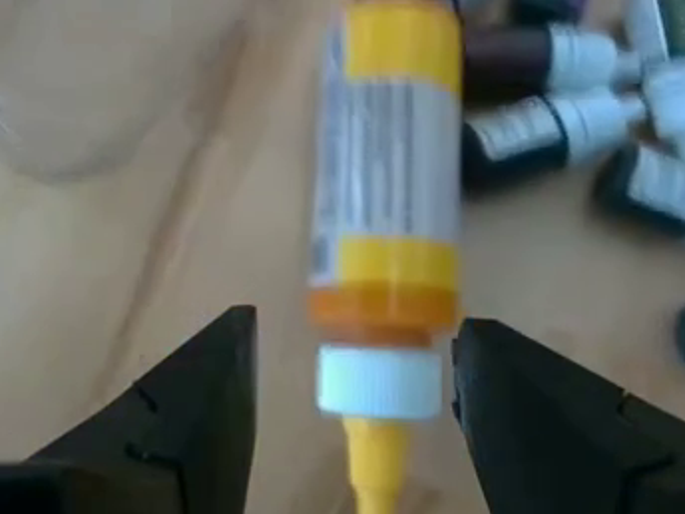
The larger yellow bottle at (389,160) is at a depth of 14.1 cm.
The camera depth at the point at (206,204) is 17.1 cm.
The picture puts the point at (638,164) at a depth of 15.9 cm.
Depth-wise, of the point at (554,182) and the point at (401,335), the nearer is the point at (401,335).
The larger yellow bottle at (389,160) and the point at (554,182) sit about 5.8 cm from each other.
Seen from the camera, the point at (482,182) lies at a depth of 16.2 cm.
